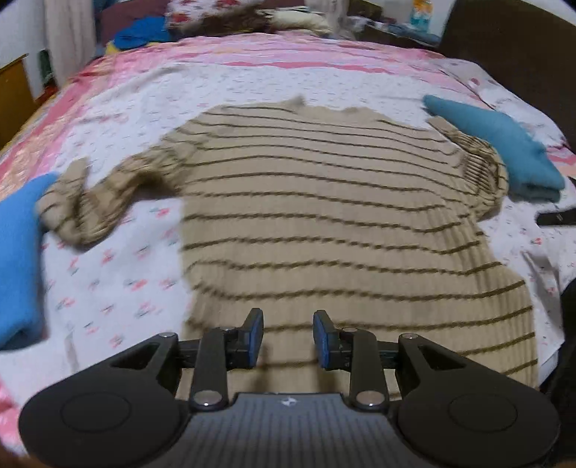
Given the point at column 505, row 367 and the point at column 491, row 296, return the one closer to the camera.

the point at column 505, row 367

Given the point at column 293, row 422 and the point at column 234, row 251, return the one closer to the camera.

the point at column 293, row 422

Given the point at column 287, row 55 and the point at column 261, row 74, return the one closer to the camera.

the point at column 261, row 74

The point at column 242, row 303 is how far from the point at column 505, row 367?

24.5 cm

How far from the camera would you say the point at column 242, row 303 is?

20.3 cm

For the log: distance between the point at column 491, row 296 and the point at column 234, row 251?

25.5 cm

